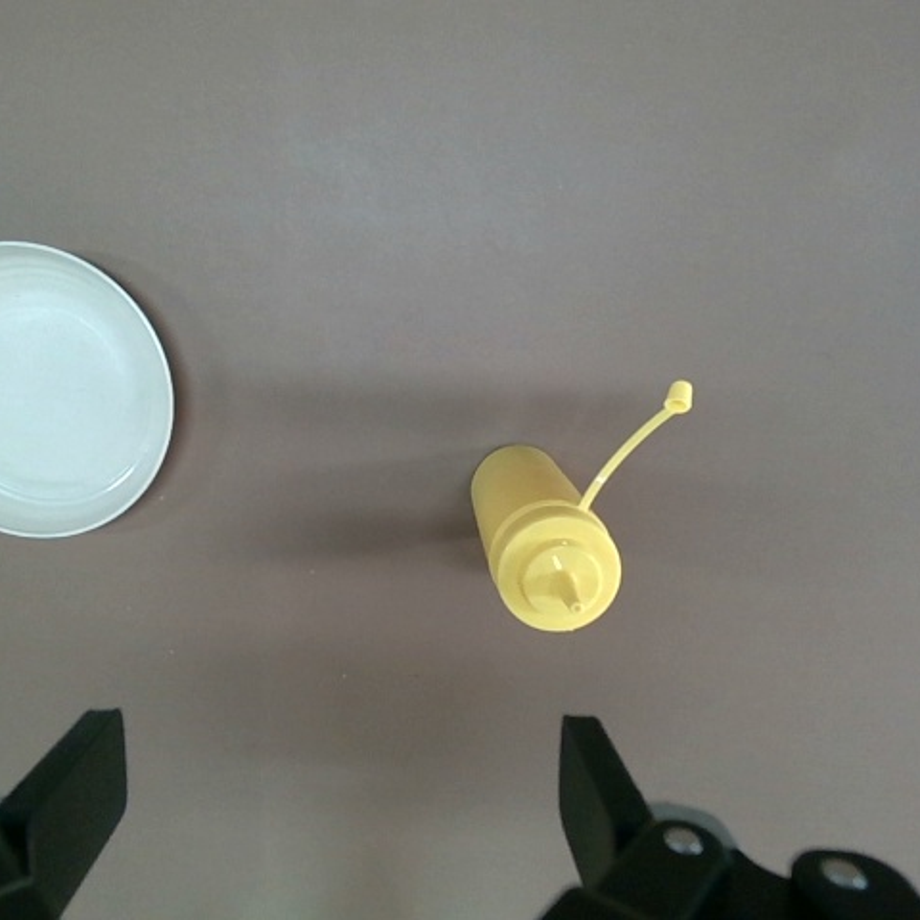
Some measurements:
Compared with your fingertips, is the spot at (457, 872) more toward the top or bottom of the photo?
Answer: Bottom.
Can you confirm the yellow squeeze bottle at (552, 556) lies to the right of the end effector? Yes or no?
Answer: Yes.
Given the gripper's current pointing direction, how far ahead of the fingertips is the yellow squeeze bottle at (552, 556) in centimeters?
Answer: Approx. 19 cm.
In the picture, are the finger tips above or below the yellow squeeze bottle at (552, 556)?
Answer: Below.
